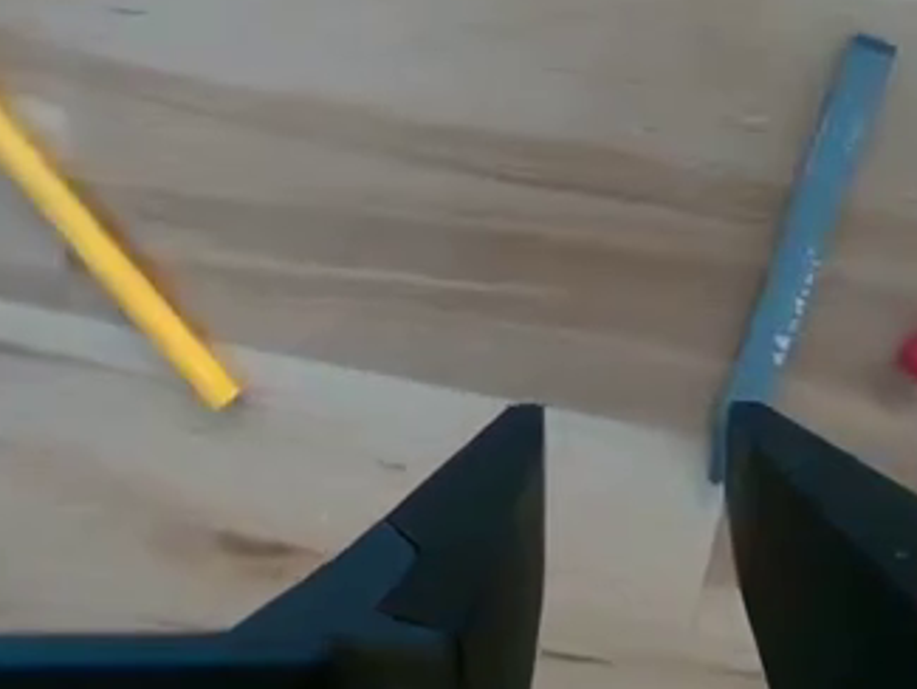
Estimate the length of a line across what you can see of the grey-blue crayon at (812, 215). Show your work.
Real span ≈ 9.1 cm
Edge pixels: (716, 482), (876, 39)
Span in pixels = √((876 - 716)² + (482 - 39)²) = 471 px
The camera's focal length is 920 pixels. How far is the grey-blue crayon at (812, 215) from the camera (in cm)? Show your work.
Distance from the camera = focal length · real span / span in pixels = 920 · 9.1 / 471 = 17.8 cm
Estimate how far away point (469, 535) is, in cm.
7.2
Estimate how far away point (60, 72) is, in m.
0.186
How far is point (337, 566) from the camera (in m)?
0.066
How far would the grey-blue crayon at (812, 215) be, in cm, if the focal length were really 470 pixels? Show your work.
Distance from the camera = focal length · real span / span in pixels = 470 · 9.1 / 471 = 9.1 cm
